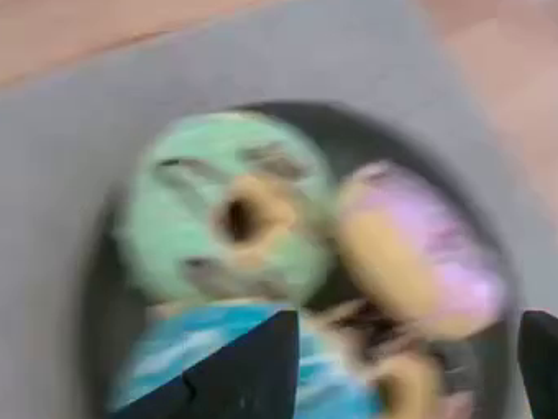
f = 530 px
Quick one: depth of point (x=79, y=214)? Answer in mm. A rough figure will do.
About 214mm.
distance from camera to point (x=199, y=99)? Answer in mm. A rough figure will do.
The camera is 245mm from point (x=199, y=99).
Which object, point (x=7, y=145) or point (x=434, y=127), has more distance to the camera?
Point (x=434, y=127) sits farther back.
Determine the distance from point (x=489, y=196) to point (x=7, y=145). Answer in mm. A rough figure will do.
Around 229mm, point to point.
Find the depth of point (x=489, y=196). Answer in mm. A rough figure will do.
Around 283mm.
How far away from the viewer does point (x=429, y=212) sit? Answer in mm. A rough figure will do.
Maybe 210mm.
